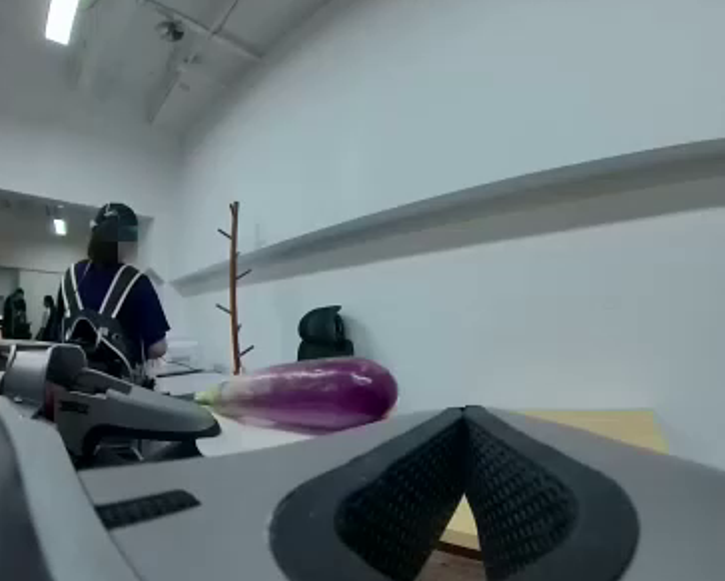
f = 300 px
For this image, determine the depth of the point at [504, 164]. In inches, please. Approximately 30 in.
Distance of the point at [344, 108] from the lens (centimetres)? That's 124 cm.
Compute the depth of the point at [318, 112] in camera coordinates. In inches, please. Approximately 54 in.
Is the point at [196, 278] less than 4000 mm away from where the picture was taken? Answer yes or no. yes
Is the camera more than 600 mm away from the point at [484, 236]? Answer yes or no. yes
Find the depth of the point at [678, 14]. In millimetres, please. Around 337 mm.
